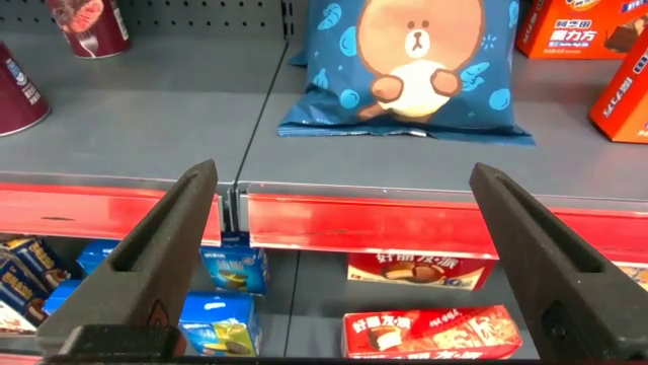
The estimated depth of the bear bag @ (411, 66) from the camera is 264 millimetres.
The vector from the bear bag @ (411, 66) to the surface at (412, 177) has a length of 90 millimetres.
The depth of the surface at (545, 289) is 82 millimetres.
